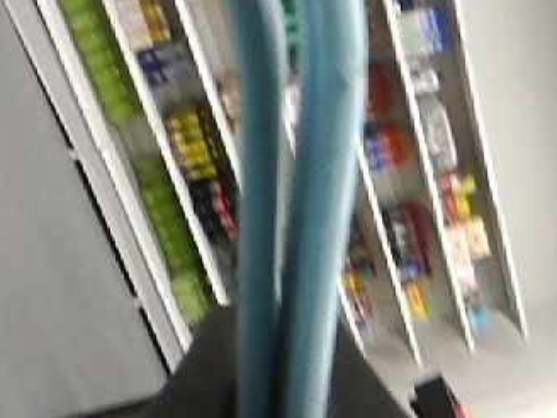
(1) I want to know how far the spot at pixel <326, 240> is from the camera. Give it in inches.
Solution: 3.3
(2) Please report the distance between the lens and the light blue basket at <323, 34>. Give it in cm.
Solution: 8.0
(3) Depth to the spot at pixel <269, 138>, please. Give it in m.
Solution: 0.086
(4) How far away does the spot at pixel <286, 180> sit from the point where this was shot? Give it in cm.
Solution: 8.8
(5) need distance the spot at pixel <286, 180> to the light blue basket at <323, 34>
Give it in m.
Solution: 0.016
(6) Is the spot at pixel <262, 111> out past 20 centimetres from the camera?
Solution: Nope.
